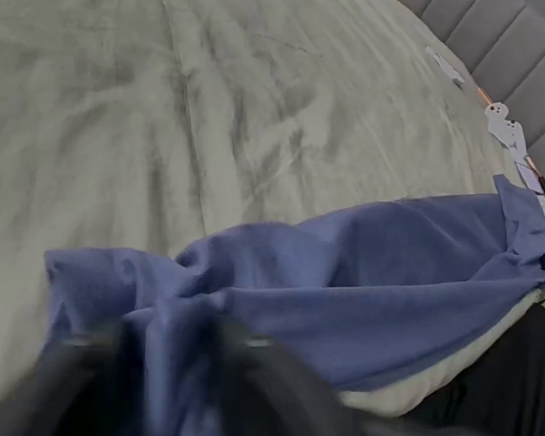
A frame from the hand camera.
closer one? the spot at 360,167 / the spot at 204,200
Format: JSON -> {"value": "spot at 204,200"}
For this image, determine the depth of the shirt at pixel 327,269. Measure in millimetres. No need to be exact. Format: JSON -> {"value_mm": 184}
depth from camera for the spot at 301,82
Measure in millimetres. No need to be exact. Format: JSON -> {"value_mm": 328}
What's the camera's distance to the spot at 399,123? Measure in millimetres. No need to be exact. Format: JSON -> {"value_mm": 407}
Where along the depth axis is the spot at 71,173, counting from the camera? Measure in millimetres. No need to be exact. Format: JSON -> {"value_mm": 153}
